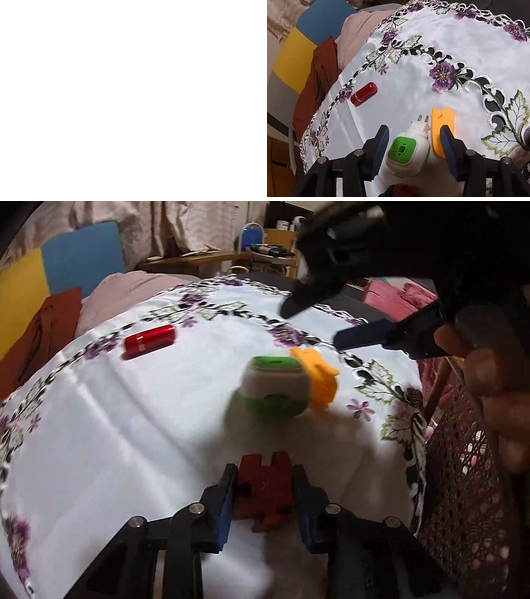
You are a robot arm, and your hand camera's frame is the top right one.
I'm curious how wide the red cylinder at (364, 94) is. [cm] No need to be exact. 3 centimeters
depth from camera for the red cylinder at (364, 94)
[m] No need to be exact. 0.27 meters
